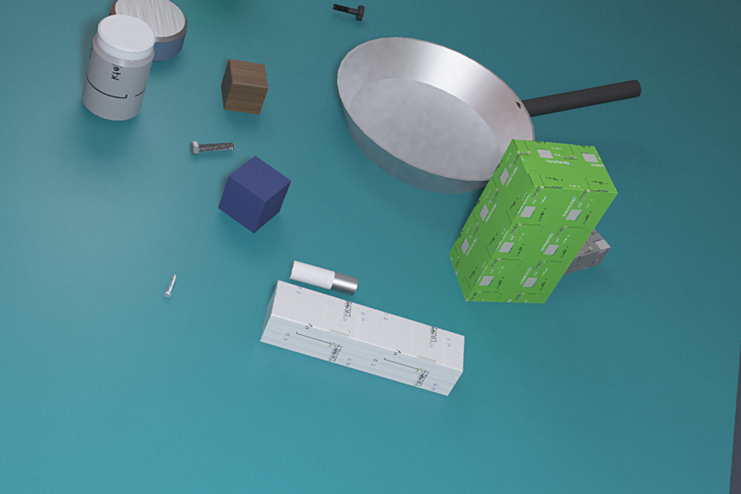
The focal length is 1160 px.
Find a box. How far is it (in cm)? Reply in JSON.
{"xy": [531, 221], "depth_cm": 111.3}
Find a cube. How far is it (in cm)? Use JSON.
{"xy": [244, 86], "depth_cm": 124.7}
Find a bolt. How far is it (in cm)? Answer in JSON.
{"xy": [351, 11], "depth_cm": 145.6}
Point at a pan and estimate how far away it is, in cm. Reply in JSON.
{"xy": [442, 112], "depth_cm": 138.8}
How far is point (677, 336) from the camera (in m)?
1.258
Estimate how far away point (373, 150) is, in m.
1.263
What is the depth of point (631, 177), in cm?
143.1
